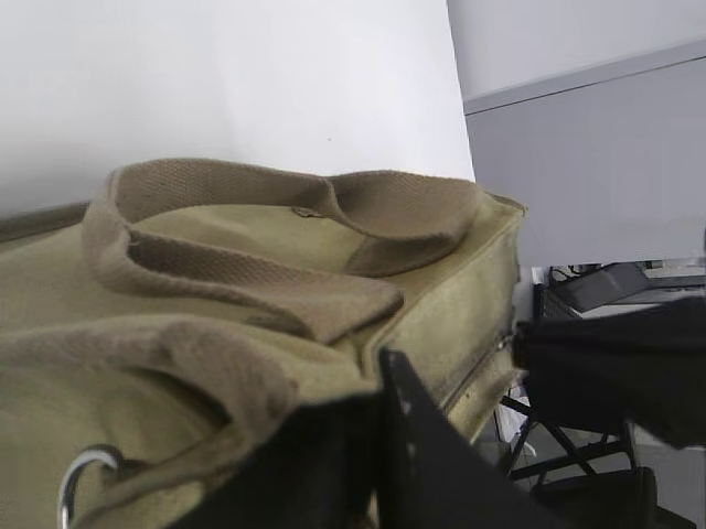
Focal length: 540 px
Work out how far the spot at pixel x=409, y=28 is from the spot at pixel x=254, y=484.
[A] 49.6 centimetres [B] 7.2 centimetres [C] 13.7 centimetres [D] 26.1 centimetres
A
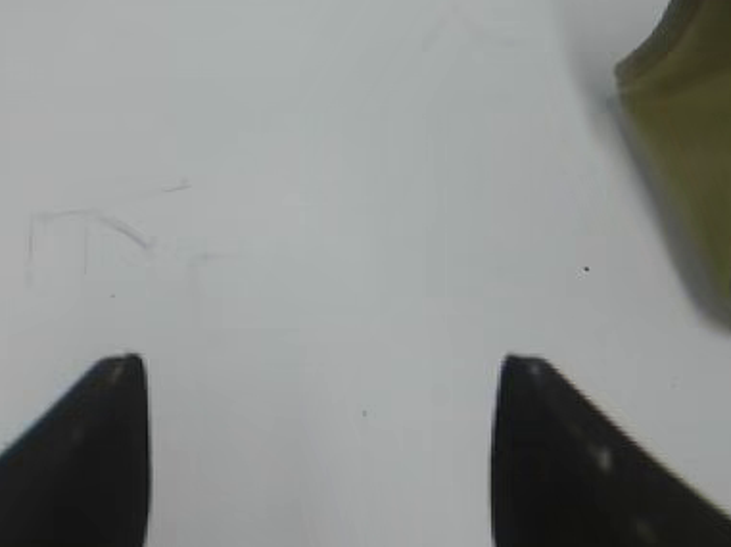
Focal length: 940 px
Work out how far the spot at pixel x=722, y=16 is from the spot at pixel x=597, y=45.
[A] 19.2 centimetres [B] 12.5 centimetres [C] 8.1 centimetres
B
